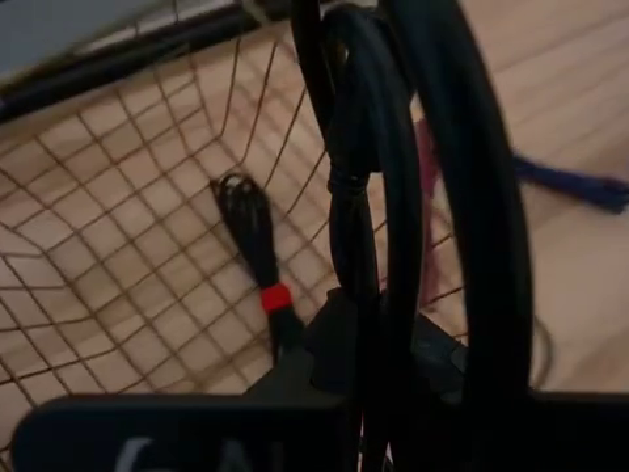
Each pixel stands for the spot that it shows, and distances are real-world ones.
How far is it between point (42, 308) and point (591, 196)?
45.1cm

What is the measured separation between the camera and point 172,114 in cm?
34.6

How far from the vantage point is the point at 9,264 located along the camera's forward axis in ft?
1.000

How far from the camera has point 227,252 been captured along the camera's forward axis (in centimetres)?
32.5

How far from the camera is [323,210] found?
34.2 centimetres

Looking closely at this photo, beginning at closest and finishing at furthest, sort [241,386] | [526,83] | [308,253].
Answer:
[241,386]
[308,253]
[526,83]

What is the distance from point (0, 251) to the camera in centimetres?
30.6

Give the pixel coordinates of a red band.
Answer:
(277, 298)

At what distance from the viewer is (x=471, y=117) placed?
4.8 centimetres

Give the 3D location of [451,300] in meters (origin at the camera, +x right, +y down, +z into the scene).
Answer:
(0.110, 0.052, 0.335)

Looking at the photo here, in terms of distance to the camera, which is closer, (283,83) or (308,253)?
(308,253)

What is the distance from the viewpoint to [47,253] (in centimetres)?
31.0

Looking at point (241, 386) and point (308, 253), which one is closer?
point (241, 386)

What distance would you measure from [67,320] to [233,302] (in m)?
0.115

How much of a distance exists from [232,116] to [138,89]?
0.078 metres

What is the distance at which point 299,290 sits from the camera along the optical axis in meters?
0.324

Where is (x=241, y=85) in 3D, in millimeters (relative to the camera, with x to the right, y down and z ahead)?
(-61, -127, 362)

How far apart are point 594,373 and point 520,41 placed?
315mm
